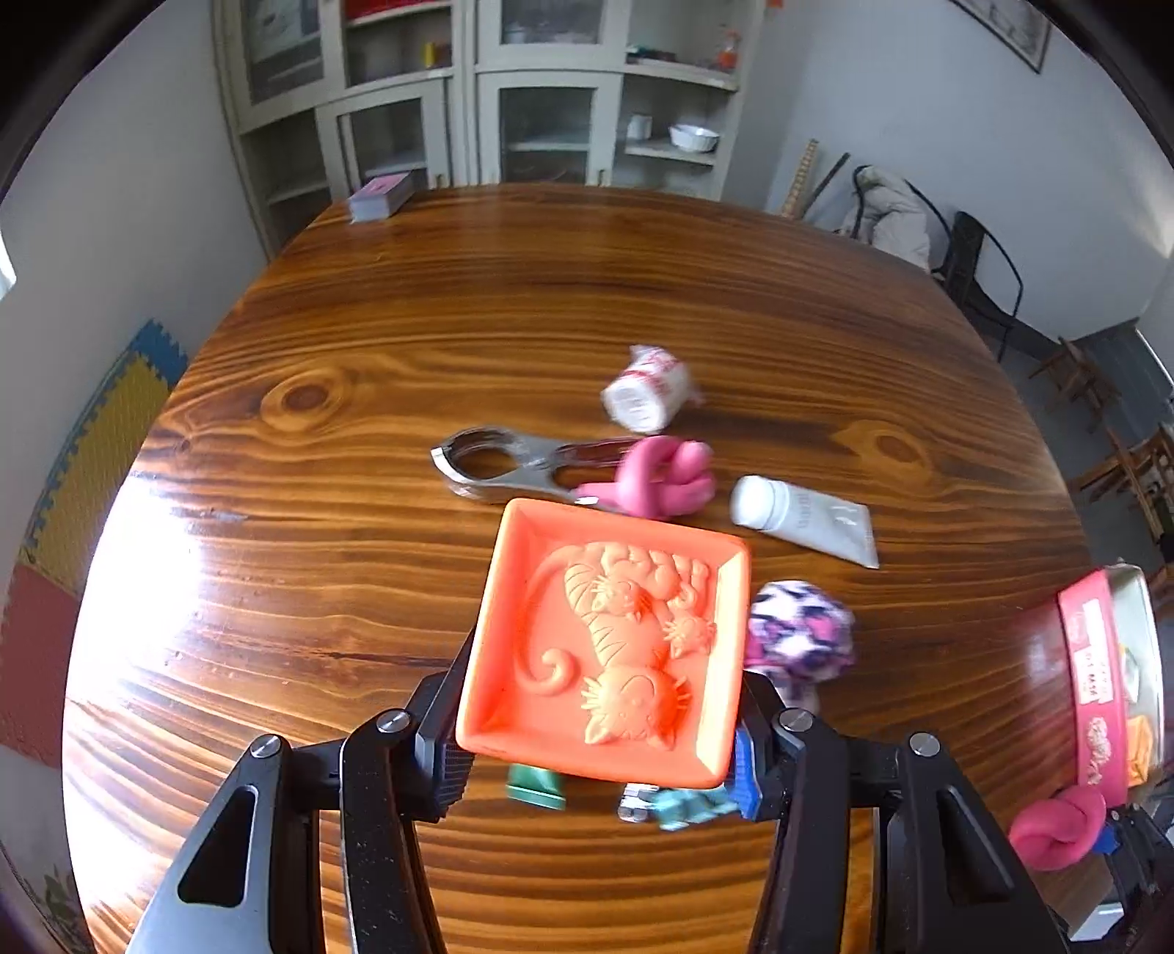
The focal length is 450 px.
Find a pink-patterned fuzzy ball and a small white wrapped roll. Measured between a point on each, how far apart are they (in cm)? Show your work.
Pink-patterned fuzzy ball: at (800, 632), depth ~ 18.1 cm
Small white wrapped roll: at (650, 390), depth ~ 25.0 cm
Difference in the image plane ~ 13.7 cm
Depth difference = 25.0 - 18.1 = 6.9 cm
Distance = sqrt(difference in the image plane**2 + depth difference**2) = sqrt(13.7**2 + 6.9**2) = 15.3 cm
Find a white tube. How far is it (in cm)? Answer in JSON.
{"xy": [808, 518], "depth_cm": 23.2}
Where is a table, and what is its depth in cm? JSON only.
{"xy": [367, 353], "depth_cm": 30.2}
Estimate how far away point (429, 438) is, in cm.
26.5
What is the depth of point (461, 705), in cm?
7.4
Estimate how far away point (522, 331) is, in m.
0.322
